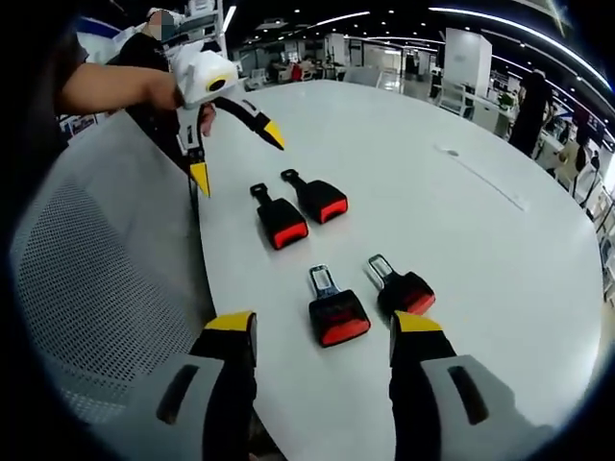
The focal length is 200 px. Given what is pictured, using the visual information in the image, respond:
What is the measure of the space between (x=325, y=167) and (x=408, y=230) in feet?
0.693

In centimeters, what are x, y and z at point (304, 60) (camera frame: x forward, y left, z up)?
(388.7, 28.3, 437.3)

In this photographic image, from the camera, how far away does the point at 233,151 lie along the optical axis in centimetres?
49.7

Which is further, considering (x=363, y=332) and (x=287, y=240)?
(x=287, y=240)

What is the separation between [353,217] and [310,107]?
66.4 cm

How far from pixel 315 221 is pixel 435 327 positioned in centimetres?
22.9

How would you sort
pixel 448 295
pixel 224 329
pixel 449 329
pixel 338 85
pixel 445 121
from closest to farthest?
pixel 224 329 → pixel 449 329 → pixel 448 295 → pixel 445 121 → pixel 338 85

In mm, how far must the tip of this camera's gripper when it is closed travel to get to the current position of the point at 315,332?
71

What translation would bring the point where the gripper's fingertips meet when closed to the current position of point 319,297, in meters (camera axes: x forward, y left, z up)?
(0.084, -0.001, -0.010)

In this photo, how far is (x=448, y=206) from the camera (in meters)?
0.303

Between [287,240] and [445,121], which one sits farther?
[445,121]

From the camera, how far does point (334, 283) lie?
222 millimetres

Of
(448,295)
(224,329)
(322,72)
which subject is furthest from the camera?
(322,72)

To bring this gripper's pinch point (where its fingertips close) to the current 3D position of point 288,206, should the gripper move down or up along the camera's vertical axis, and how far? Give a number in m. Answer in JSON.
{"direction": "up", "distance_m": 0.093}

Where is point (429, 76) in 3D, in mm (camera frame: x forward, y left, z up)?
(2782, -2338, 3152)

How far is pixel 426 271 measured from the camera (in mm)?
223

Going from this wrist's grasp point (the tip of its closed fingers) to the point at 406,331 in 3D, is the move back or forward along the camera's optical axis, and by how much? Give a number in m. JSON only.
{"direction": "back", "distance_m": 0.044}

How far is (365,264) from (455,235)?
0.522 ft

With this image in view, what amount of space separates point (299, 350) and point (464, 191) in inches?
16.25

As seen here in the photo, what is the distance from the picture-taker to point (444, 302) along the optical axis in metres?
0.192

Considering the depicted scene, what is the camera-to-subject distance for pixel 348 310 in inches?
7.01

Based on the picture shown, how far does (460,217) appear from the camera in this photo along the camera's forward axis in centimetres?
28.4

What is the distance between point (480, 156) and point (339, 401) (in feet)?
2.437

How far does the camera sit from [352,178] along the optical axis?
0.366 m

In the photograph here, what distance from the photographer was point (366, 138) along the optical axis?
49.6 centimetres

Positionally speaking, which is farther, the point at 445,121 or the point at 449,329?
the point at 445,121

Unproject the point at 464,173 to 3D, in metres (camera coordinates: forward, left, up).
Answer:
(0.387, -0.366, 0.138)
